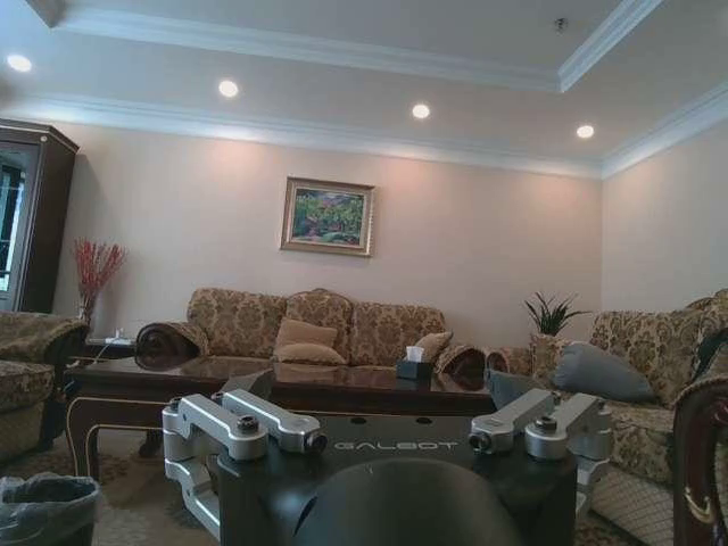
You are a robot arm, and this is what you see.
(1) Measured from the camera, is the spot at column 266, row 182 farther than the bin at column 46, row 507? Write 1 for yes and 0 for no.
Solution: 1
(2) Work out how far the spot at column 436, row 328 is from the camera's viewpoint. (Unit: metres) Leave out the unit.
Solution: 3.552
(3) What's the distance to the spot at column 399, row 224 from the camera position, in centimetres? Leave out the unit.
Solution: 397.0
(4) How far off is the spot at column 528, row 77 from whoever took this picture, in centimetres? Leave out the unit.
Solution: 313.5
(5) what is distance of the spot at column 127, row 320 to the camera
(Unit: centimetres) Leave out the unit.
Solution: 361.4
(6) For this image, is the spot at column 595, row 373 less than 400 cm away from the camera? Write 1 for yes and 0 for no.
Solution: 1
